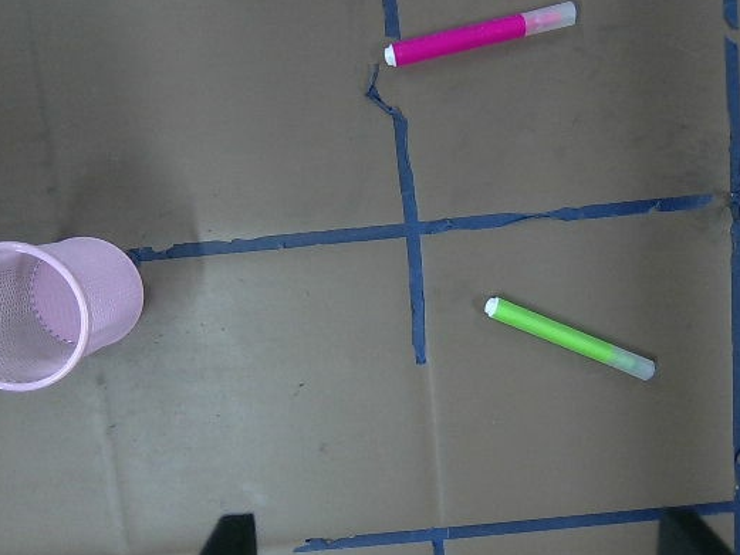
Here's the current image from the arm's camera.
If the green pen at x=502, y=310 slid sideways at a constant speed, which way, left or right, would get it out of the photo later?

Left.

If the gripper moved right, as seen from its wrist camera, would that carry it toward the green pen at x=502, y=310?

Yes.

